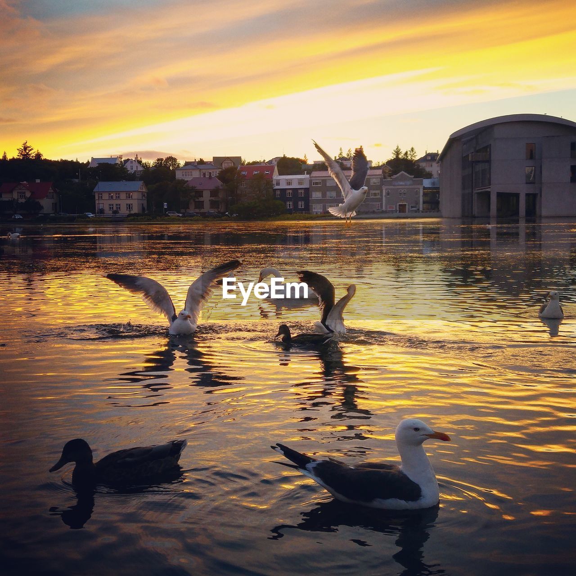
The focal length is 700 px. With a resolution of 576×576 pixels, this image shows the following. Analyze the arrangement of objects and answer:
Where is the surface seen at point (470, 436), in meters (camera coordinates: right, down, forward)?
(1.87, 1.52, 7.16)

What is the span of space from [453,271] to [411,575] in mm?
20664

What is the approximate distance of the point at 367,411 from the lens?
8.10 meters

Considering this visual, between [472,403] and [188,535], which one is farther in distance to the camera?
[472,403]

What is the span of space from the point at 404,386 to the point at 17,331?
8.15m

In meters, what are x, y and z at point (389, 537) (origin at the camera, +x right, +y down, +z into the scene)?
(0.75, 1.85, 5.19)

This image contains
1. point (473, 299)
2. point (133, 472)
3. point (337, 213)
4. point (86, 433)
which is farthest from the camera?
point (337, 213)

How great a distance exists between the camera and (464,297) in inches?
696

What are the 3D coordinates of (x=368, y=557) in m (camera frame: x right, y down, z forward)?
(0.56, 1.88, 4.86)

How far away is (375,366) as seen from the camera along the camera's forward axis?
1053 centimetres

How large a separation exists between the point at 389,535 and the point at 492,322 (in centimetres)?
914

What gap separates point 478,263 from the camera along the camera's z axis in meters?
27.3

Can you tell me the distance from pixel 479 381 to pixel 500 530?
14.0 ft

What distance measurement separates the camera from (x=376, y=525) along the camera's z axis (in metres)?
5.39

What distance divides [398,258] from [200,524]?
2601 centimetres

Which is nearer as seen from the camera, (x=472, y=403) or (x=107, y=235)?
(x=472, y=403)

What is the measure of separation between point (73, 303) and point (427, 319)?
8841mm

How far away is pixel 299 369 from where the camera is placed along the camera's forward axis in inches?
412

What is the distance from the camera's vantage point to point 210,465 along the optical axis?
6418 mm

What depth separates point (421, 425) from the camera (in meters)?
5.62

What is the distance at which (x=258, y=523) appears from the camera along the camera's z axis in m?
5.34

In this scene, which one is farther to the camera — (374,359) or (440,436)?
(374,359)

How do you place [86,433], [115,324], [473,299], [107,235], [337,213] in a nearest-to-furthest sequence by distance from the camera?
[86,433] < [115,324] < [473,299] < [337,213] < [107,235]
